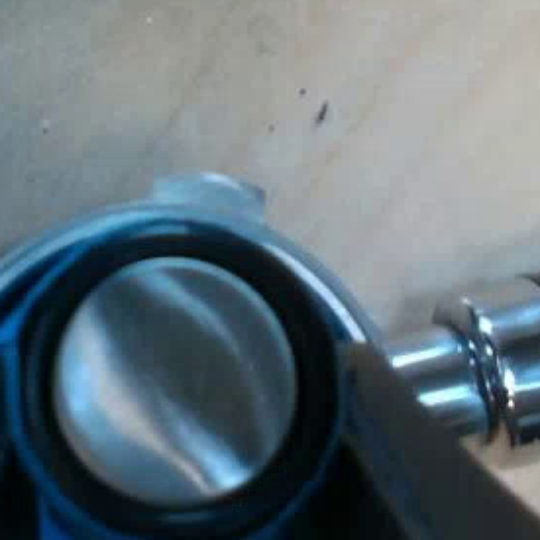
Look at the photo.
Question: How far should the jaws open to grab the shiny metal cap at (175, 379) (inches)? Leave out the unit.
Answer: 0.7

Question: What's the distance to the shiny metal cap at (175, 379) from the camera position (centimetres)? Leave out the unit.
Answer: 8.9

